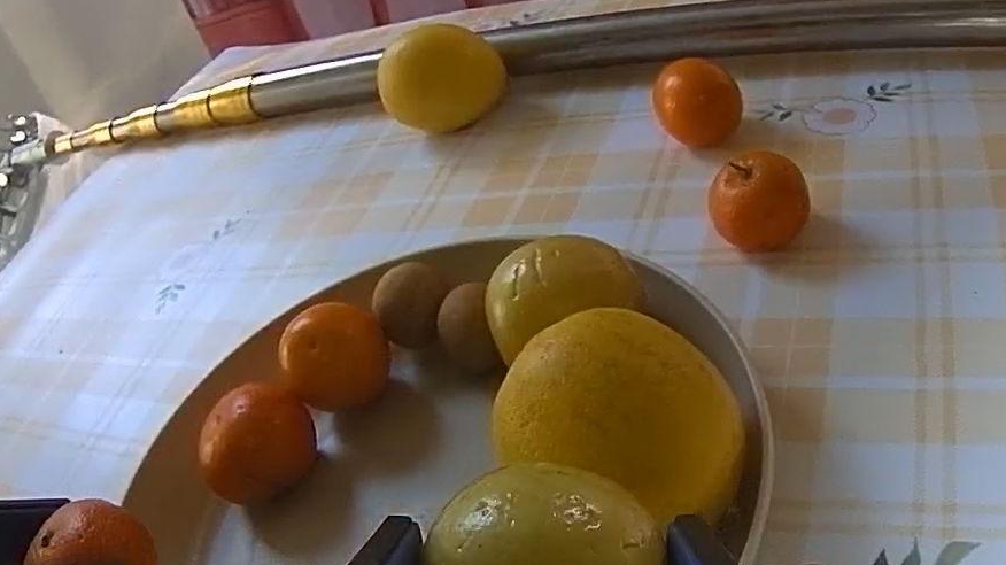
Q1. If a box is put right beside the lemon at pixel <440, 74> on its left-hand side in the picture, is it horizontally closer to the small orange at pixel <758, 199> than the lemon is?
A1. No

Q2. If the lemon and the small orange at pixel <758, 199> swapped places, which way would the small orange at pixel <758, 199> have to move across the image, left or right?
A2. Left

